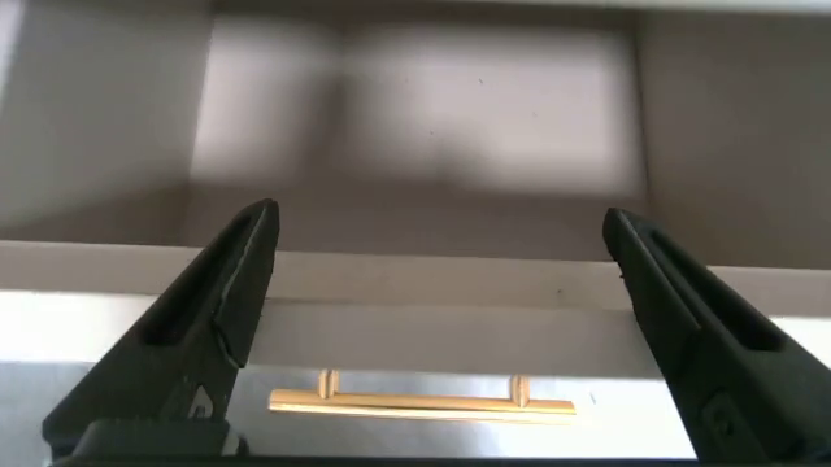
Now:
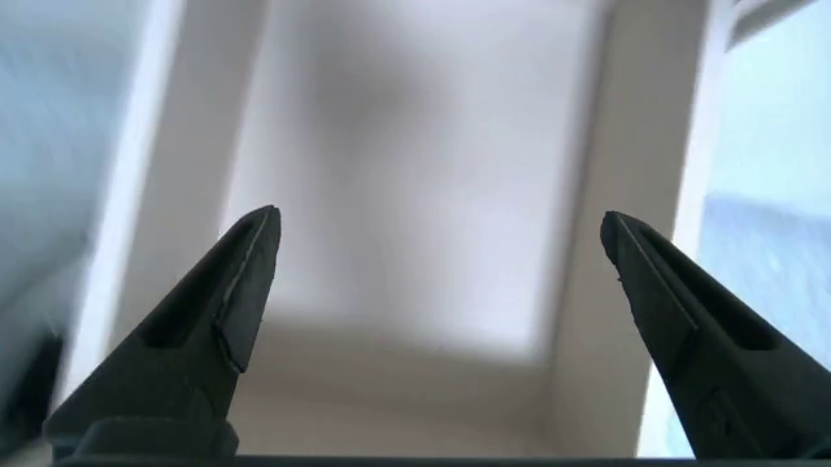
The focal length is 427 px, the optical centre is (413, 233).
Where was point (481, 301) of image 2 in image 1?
out of view
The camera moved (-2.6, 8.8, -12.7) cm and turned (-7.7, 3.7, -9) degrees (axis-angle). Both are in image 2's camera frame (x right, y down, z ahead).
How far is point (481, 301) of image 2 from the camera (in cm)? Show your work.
In image 1: out of view, so can't triangulate
Depth by eye ~ 39.5 cm
